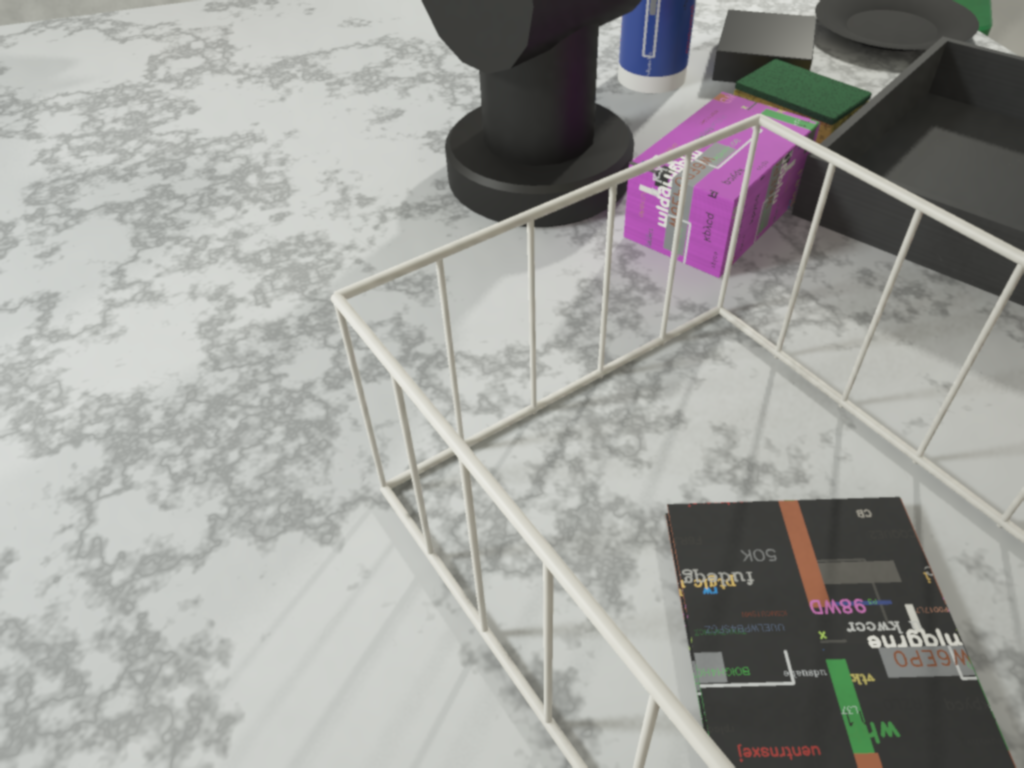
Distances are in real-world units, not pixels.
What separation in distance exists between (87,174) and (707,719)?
0.618 metres

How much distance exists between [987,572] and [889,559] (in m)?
0.049

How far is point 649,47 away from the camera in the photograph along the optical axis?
26.96 inches

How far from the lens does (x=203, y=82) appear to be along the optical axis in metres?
0.757

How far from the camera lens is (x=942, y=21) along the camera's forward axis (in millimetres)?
780

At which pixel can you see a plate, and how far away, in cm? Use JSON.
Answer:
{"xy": [898, 22], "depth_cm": 79.0}

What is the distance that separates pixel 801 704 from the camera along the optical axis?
32.8 centimetres

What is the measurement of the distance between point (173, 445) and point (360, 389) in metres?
0.152

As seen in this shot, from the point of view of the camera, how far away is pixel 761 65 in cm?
70.3

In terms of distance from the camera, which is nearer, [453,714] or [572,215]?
[453,714]

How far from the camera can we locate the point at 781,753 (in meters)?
0.315

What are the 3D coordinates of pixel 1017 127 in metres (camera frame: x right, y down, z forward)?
(0.412, -0.209, 0.647)

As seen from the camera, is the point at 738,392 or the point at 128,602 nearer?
the point at 128,602

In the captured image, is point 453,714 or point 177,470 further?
point 177,470

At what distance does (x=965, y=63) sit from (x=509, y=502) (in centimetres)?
63.4

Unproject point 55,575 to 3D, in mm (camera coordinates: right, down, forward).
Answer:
(-225, 94, 392)

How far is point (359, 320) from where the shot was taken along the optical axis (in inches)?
12.20

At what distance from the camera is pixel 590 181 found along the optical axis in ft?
1.834
